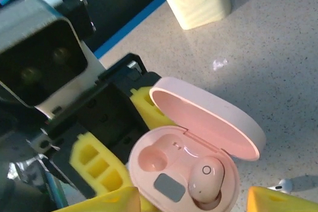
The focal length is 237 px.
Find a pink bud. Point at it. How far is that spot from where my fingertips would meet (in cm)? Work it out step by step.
Where the fingertips would meet: at (193, 199), depth ~ 9.3 cm
Pink bud: at (206, 182), depth ~ 10.8 cm
Ahead = object depth - fingertip depth = 10.8 - 9.3 = 1.5 cm
Right of the fingertips ~ 0.6 cm
Down from the fingertips ~ -0.2 cm
Distance = sqrt(ahead**2 + right**2 + down**2) = sqrt(1.5**2 + 0.6**2 + (-0.2)**2) = 1.6 cm
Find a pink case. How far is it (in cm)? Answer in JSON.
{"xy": [183, 184], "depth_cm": 11.3}
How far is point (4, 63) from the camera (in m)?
0.102
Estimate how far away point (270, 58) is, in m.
0.397
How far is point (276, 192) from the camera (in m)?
0.084
